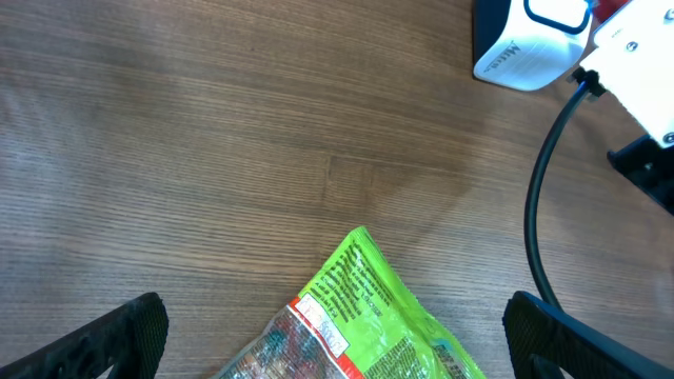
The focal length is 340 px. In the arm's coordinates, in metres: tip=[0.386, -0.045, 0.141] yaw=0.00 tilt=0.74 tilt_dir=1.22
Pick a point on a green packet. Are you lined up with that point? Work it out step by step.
Green packet: at (354, 331)
Spot straight below the gripper: (270, 287)
Offset right in the image ≈ 0.053 m
Offset up in the image ≈ -0.028 m
Image right, in the arm's axes = (cos(yaw), sin(yaw)) = (cos(0.00), sin(0.00)) = (1.000, 0.000)
Image up, in the arm's axes = (-sin(yaw), cos(yaw)) = (0.000, 1.000)
Move = offset right * image right + offset up * image up = 0.053 * (1.000, 0.000) + (-0.028) * (0.000, 1.000) = (0.053, -0.028) m
Target = tip + move = (0.386, -0.045) + (0.053, -0.028) = (0.439, -0.073) m
Distance to move = sqrt(0.053^2 + (-0.028)^2) = 0.060 m
Lined up (within 0.02 m)? 0.060 >= 0.02, so no
